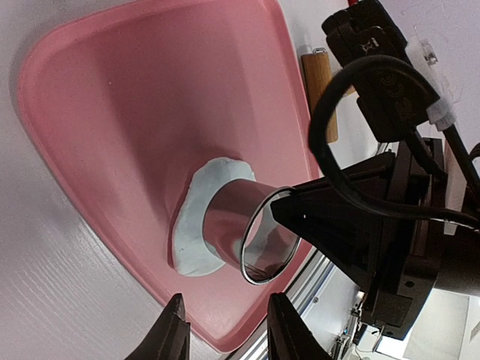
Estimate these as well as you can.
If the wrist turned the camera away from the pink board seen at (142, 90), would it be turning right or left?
right
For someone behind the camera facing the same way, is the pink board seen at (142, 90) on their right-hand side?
no
